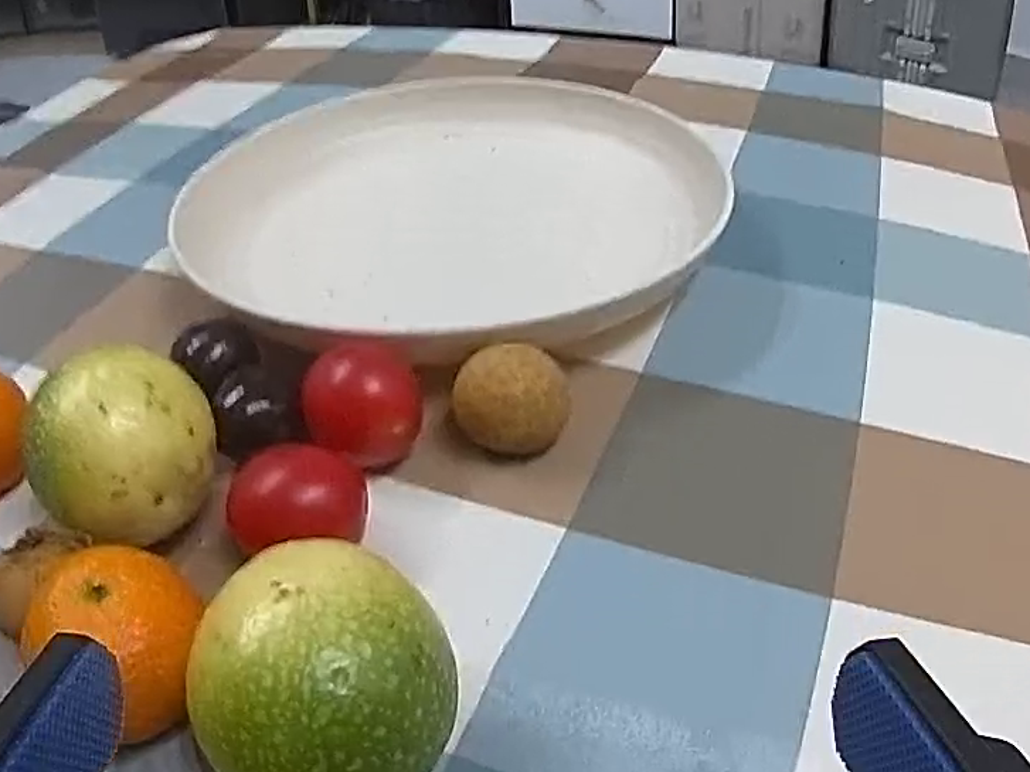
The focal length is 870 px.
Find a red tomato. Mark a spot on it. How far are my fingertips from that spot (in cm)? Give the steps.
Where the fingertips would meet: at (484, 647), depth ≈ 12.9 cm
Red tomato: at (296, 490), depth ≈ 19.1 cm
Ahead = object depth - fingertip depth = 19.1 - 12.9 = 6.2 cm
Right of the fingertips ≈ -4.1 cm
Down from the fingertips ≈ -1.8 cm
Distance = sqrt(ahead^2 + right^2 + down^2) = sqrt(6.2^2 + (-4.1)^2 + (-1.8)^2) = 7.6 cm
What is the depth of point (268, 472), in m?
0.19
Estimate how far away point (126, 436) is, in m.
0.18
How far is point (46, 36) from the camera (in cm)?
304.2
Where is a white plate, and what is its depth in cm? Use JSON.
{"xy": [438, 216], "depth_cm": 32.6}
